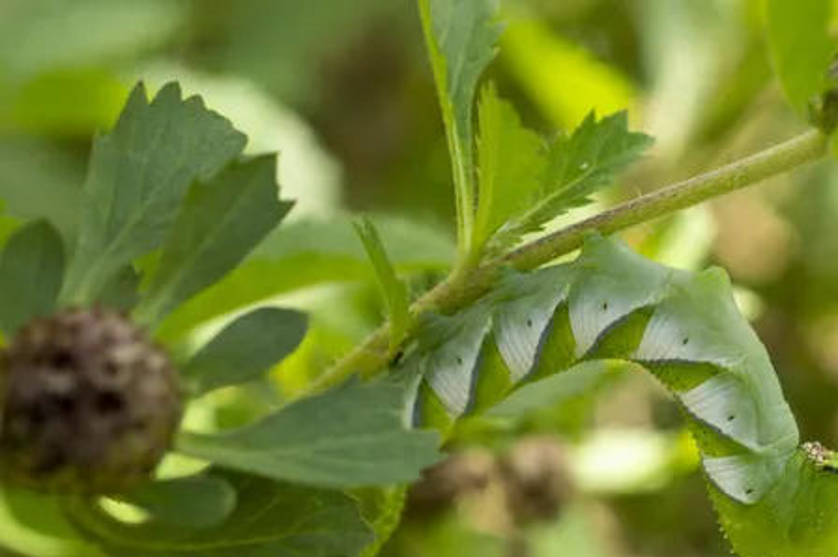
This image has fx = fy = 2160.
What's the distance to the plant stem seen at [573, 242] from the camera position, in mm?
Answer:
259 millimeters
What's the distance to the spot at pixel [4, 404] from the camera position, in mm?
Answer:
237 millimeters
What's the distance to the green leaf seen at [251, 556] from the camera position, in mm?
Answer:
252 millimeters
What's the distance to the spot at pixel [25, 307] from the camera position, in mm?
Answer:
249 millimeters
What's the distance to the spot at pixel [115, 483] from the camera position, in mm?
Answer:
237 millimeters
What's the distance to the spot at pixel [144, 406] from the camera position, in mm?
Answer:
238 millimeters
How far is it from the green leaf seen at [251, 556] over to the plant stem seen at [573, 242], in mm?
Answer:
53 millimeters
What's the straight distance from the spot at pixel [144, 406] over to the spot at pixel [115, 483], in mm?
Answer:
9 millimeters
